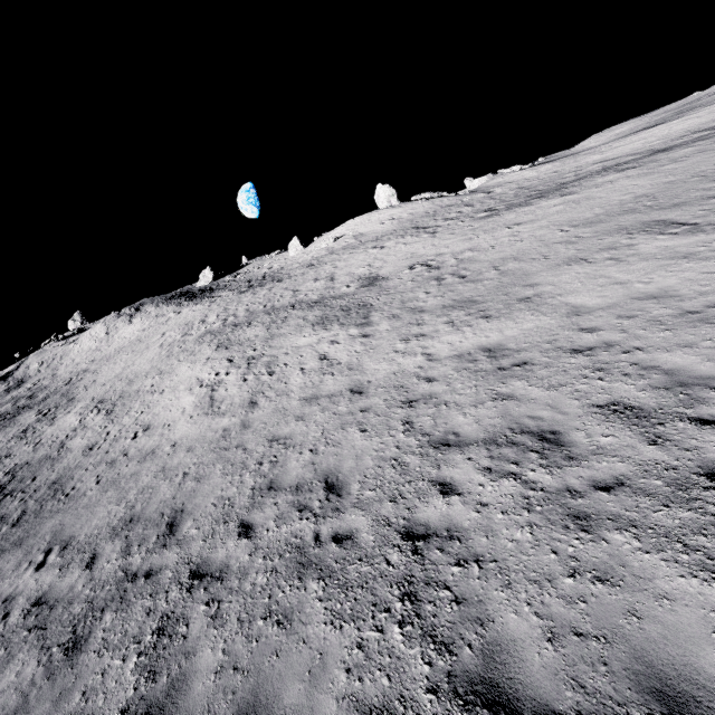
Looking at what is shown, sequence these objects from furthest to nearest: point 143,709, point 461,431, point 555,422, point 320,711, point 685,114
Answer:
1. point 685,114
2. point 461,431
3. point 555,422
4. point 143,709
5. point 320,711

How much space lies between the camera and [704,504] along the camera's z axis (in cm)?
428

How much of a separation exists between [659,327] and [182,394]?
18.4 m

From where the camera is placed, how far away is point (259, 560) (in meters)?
6.29

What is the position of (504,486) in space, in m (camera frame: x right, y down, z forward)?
(2.35, 2.06, 5.71)

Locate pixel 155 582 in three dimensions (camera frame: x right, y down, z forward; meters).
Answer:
(-3.82, 4.27, 6.78)

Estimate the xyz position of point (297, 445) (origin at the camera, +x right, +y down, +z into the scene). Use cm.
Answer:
(-159, 233, 951)

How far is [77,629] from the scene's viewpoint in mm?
6375

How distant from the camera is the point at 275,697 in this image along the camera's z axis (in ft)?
13.5

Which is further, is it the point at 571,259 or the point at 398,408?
the point at 571,259

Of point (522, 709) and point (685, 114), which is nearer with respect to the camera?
point (522, 709)

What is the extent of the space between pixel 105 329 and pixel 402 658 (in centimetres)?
5280

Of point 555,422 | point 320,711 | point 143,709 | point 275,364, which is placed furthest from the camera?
point 275,364

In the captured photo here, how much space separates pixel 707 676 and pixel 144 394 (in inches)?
897

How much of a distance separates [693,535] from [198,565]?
7573 mm

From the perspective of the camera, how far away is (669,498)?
4.51m

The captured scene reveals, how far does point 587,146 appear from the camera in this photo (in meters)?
44.8

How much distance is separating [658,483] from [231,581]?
21.8 feet

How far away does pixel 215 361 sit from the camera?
2073cm

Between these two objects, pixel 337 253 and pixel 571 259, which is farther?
pixel 337 253

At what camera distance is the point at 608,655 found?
3357mm

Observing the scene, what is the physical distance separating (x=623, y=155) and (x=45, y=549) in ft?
124

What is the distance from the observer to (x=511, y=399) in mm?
7668
